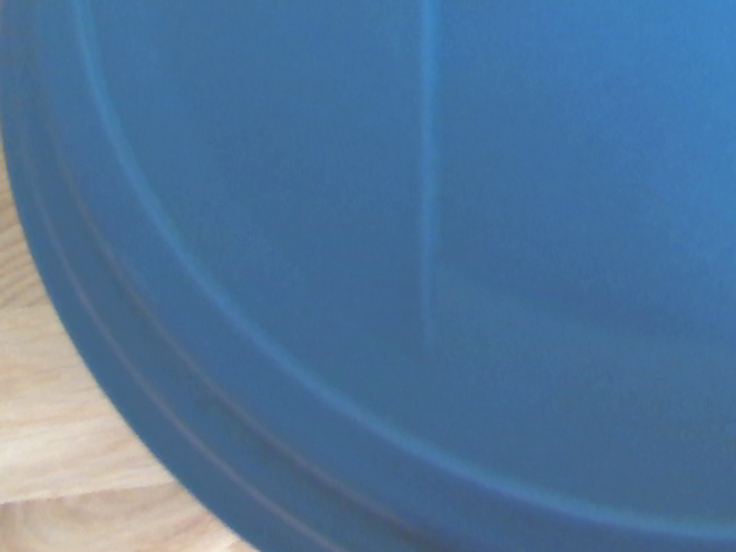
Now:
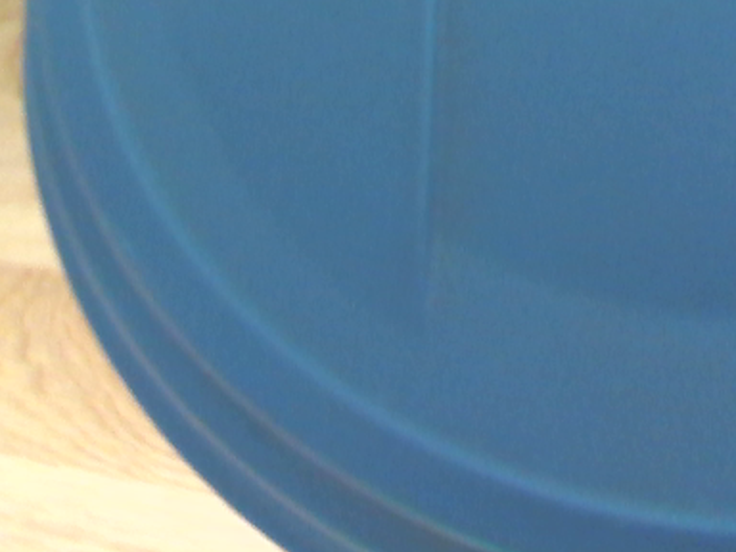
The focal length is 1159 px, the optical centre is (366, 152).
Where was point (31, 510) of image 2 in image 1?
out of view
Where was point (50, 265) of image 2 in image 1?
out of view
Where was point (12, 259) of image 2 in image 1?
out of view
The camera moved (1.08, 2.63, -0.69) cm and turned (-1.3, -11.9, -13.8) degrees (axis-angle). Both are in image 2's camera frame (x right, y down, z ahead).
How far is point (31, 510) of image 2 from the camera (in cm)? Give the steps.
Same point in image 1: out of view, so can't triangulate
Depth by eye: about 30.1 cm
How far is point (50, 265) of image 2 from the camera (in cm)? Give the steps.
Same point in image 1: out of view, so can't triangulate
Depth by eye: about 32.5 cm
